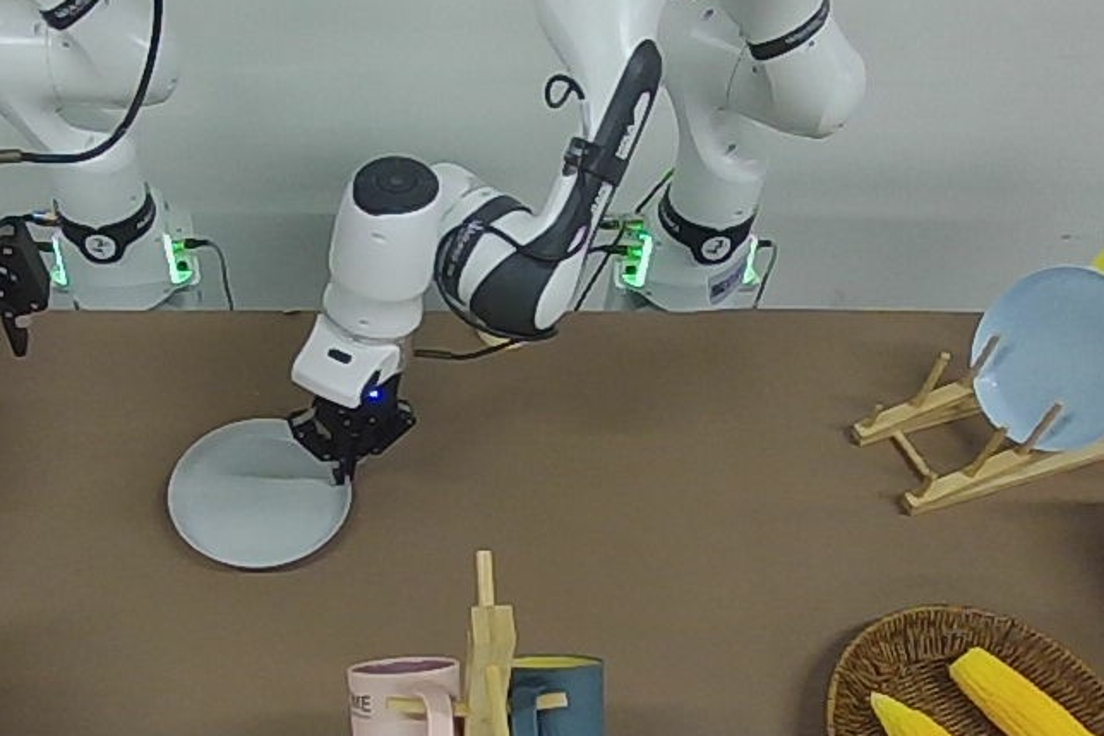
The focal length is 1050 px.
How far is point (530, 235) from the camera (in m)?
0.867
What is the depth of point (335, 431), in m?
1.027
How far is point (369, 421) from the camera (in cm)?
102.0
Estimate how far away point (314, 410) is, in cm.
101.2
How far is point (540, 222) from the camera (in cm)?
86.6
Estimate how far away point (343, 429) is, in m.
1.017
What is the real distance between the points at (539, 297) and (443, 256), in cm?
9.3
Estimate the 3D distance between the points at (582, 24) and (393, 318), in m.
0.275
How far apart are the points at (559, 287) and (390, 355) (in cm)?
15.7
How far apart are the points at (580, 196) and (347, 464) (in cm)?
36.9
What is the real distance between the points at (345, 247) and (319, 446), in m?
0.241
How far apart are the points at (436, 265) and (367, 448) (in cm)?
23.1
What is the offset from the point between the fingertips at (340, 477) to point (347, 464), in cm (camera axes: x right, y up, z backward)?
0.9, 1.3, 2.6
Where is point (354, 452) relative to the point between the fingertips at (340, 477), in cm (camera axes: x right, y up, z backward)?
1.7, 2.5, 4.3
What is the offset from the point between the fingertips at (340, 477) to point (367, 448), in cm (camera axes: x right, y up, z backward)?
3.1, 2.9, 3.5
